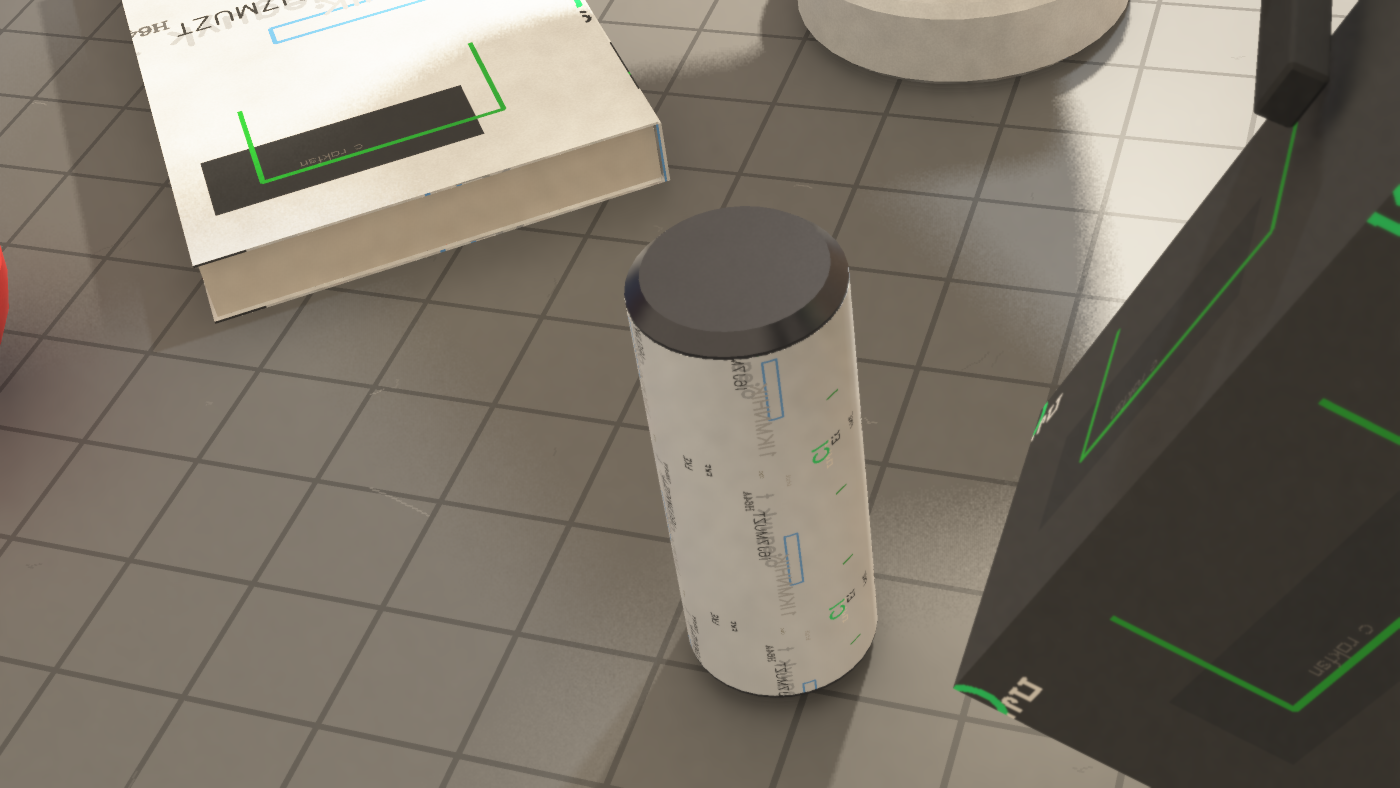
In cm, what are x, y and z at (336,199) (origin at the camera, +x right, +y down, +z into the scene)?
(-12.6, -6.7, 66.8)

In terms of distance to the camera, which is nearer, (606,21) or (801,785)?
(801,785)

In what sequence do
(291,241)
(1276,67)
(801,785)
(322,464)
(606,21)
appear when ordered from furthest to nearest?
(606,21) > (291,241) > (322,464) > (801,785) > (1276,67)

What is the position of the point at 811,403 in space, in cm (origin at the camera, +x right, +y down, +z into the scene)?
(2.6, 0.2, 45.0)

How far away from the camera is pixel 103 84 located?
2.582 ft

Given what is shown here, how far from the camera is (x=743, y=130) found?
0.71 m

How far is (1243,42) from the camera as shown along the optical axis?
717 mm

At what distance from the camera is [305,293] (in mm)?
673

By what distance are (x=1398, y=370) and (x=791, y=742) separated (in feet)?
0.98

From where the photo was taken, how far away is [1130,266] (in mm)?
635

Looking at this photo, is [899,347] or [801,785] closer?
[801,785]

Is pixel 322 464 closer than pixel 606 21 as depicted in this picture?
Yes

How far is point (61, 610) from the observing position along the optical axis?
0.58 m

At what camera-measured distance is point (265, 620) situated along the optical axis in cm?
56.7

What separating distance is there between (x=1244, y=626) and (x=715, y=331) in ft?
0.58

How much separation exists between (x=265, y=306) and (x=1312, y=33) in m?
0.47

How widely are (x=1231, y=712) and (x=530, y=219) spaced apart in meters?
0.43

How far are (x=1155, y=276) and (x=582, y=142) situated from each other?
1.252ft

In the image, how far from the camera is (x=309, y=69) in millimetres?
729

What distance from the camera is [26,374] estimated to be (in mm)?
661

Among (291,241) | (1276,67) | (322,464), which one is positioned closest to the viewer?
(1276,67)

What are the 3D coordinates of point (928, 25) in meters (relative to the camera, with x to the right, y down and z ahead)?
(0.083, -0.133, 0.699)
